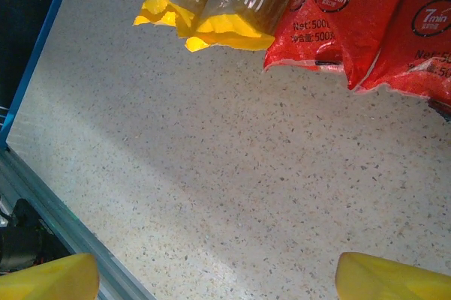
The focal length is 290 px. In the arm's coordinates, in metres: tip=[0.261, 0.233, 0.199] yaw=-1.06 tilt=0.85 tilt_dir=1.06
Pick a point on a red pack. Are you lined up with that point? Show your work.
Red pack: at (413, 62)
Going straight down, the gripper lands at: (328, 242)
Error right in the picture ≈ 0.071 m
Error up in the picture ≈ 0.101 m
Picture right, in the arm's axes = (cos(yaw), sin(yaw)) = (cos(-1.06), sin(-1.06)) = (0.489, -0.872)
Picture up, in the arm's axes = (-sin(yaw), cos(yaw)) = (0.872, 0.489)
Move = error right × picture right + error up × picture up = 0.071 × (0.489, -0.872) + 0.101 × (0.872, 0.489) = (0.123, -0.013) m
Target = tip + move = (0.261, 0.233) + (0.123, -0.013) = (0.384, 0.220) m
Distance to move = √(0.123² + (-0.013)²) = 0.124 m
Lined up (within 0.02 m)? 0.124 ≥ 0.02, so no
